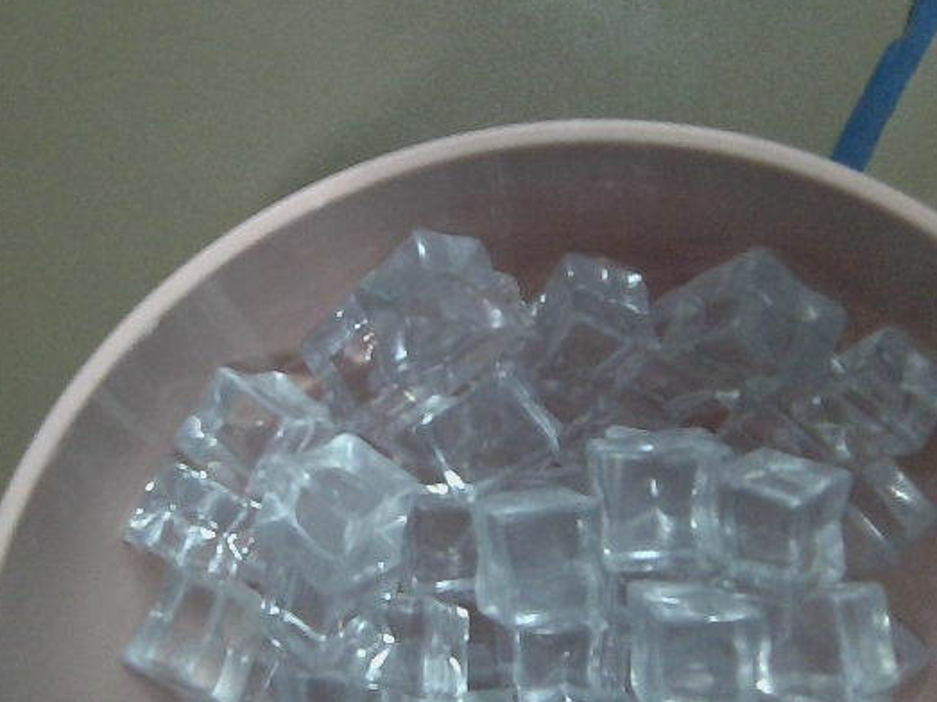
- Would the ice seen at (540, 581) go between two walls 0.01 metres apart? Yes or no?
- No.
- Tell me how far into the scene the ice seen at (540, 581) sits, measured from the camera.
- 0.16 metres.
